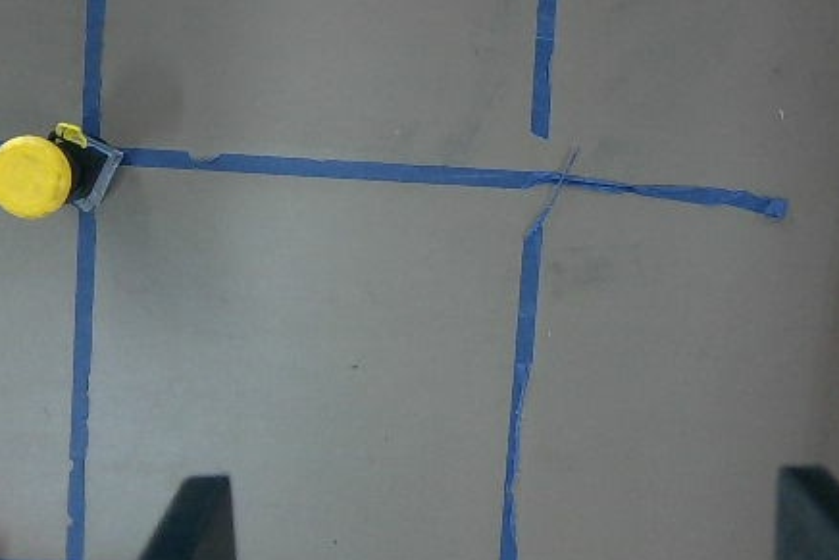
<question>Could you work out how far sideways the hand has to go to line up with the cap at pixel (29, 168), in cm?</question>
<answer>left: 20 cm</answer>
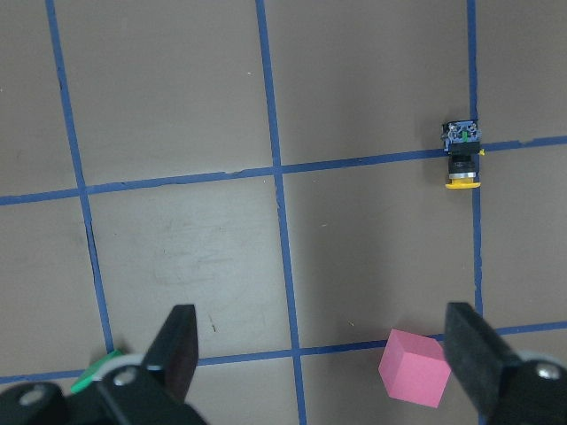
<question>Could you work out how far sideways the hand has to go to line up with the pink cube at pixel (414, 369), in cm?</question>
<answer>right: 12 cm</answer>
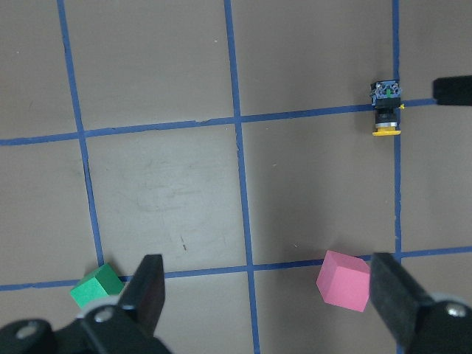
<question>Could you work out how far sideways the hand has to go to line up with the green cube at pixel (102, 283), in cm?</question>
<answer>left: 23 cm</answer>
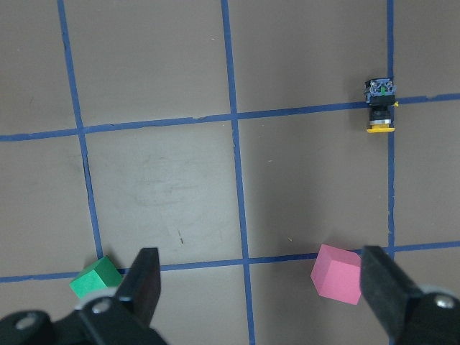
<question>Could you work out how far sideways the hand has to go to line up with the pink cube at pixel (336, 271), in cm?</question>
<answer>right: 13 cm</answer>
